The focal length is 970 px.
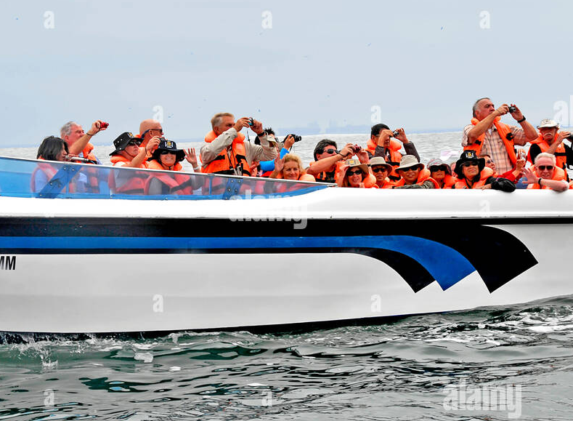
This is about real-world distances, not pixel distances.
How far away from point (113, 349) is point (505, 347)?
2.56m

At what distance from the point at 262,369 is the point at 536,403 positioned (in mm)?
1622

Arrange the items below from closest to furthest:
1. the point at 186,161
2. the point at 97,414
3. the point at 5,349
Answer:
the point at 97,414 < the point at 5,349 < the point at 186,161

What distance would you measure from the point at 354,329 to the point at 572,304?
1.79 m

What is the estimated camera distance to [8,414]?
5095 mm

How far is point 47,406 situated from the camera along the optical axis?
5.21m

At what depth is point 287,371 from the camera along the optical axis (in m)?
5.87

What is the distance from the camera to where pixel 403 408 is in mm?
5241

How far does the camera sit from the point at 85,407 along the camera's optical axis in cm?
520

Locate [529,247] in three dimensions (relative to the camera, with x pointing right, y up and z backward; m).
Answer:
(1.79, -0.27, -7.18)

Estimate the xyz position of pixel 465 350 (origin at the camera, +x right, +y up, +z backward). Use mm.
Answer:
(1169, -913, -6363)

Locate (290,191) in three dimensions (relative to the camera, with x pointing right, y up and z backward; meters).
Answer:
(0.02, 0.13, -6.60)

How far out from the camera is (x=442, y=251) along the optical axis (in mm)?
6915

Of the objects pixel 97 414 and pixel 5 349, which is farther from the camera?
pixel 5 349

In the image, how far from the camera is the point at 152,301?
20.5ft

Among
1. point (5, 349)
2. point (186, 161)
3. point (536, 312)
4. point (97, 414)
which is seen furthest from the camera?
point (186, 161)

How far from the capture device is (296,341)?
6.49 metres

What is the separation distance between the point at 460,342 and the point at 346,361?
2.98ft

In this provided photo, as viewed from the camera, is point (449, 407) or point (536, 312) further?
point (536, 312)

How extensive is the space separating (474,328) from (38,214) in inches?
122

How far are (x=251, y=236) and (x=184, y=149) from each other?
2.08 meters

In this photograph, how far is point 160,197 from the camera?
6.33 metres

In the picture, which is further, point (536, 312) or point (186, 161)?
point (186, 161)
